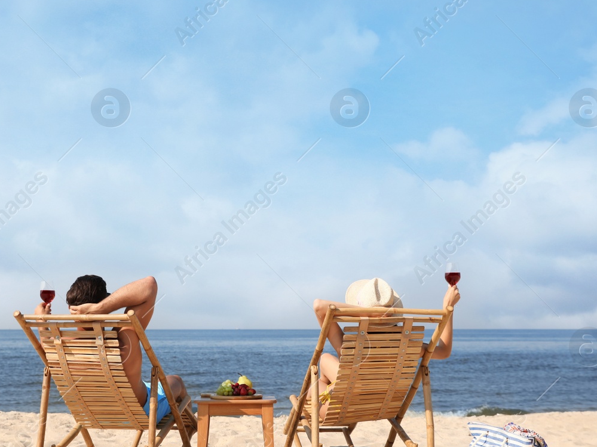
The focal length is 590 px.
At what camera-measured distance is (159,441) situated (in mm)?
4122

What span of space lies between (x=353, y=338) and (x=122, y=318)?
1.56 m

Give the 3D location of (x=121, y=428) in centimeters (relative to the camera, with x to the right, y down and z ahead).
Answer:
(-130, 151, 418)

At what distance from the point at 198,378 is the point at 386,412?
51.5 feet

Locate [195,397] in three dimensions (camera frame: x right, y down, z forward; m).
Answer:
(-2.62, 4.44, 14.67)

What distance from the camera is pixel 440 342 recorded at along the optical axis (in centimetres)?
443

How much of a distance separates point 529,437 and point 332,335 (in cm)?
143

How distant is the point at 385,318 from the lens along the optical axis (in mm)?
4047

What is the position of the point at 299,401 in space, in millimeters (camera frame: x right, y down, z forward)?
(-3, 1329, 4359)

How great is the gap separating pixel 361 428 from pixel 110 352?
12.9 ft

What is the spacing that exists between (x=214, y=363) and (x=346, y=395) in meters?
23.4

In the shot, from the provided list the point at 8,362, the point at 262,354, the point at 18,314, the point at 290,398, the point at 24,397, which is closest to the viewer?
the point at 18,314

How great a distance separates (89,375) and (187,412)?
1.00m

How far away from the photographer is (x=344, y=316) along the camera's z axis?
392 centimetres

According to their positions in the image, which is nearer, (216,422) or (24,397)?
(216,422)

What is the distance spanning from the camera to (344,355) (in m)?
4.04

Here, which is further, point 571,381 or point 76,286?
point 571,381

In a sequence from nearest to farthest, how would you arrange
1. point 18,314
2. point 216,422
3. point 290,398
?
1. point 18,314
2. point 290,398
3. point 216,422

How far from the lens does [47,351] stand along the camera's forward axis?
389 centimetres

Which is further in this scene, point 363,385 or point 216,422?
point 216,422

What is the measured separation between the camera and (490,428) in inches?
166

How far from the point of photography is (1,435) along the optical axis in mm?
5834

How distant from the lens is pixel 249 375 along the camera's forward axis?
20.1 m
